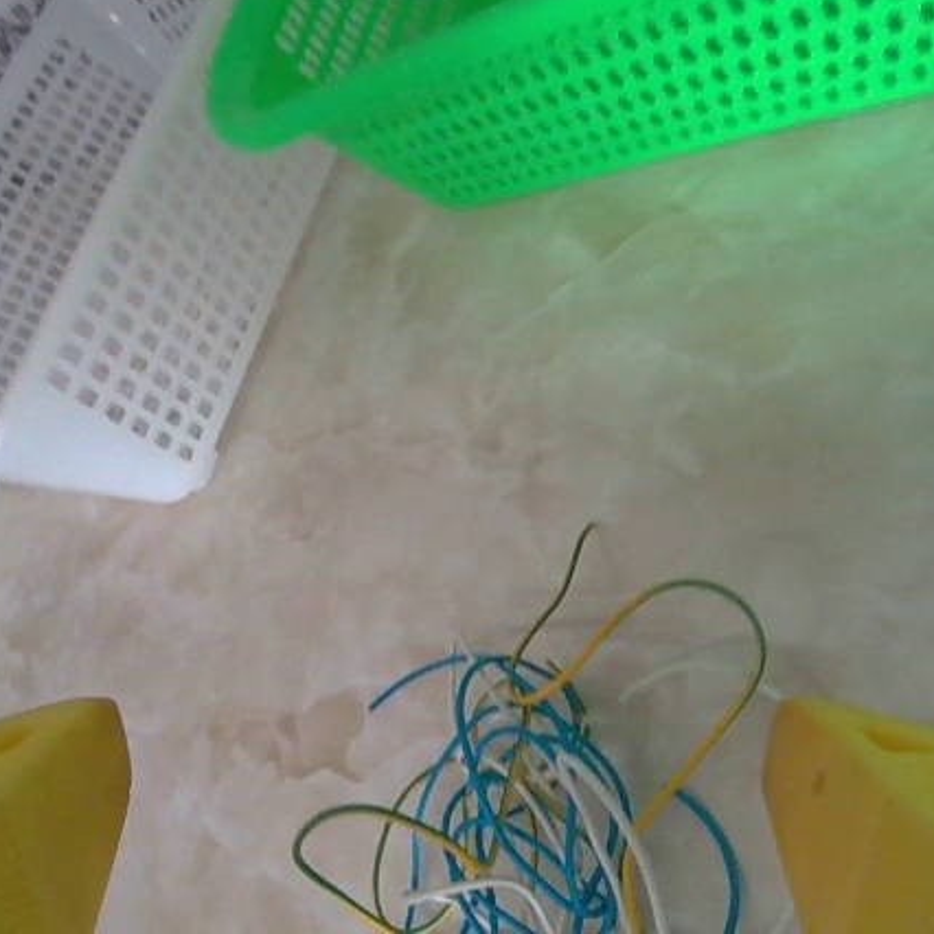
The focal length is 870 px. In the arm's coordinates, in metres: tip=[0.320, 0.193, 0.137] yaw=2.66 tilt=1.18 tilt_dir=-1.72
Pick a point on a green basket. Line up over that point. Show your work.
Green basket: at (494, 40)
Where the gripper would land: (830, 865)
Offset right in the image ≈ -0.004 m
Offset up in the image ≈ 0.175 m
Image right, in the arm's axes = (cos(yaw), sin(yaw)) = (cos(2.66), sin(2.66)) = (-0.886, 0.463)
Image up, in the arm's axes = (-sin(yaw), cos(yaw)) = (-0.463, -0.886)
Move = offset right * image right + offset up * image up = -0.004 * (-0.886, 0.463) + 0.175 * (-0.463, -0.886) = (-0.077, -0.157) m
Goal = tip + move = (0.320, 0.193) + (-0.077, -0.157) = (0.243, 0.036) m
Distance to move = sqrt((-0.077)^2 + (-0.157)^2) = 0.175 m
Lined up before moving (within 0.02 m)? 0.175 >= 0.02, so no
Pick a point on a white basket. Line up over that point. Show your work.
White basket: at (60, 332)
Where the gripper would land: (830, 865)
Offset right in the image ≈ -0.184 m
Offset up in the image ≈ 0.171 m
Image right, in the arm's axes = (cos(yaw), sin(yaw)) = (cos(2.66), sin(2.66)) = (-0.886, 0.463)
Image up, in the arm's axes = (-sin(yaw), cos(yaw)) = (-0.463, -0.886)
Move = offset right * image right + offset up * image up = -0.184 * (-0.886, 0.463) + 0.171 * (-0.463, -0.886) = (0.084, -0.237) m
Goal = tip + move = (0.320, 0.193) + (0.084, -0.237) = (0.404, -0.044) m
Distance to move = sqrt(0.084^2 + (-0.237)^2) = 0.251 m
Lined up before moving (within 0.02 m)? 0.251 >= 0.02, so no
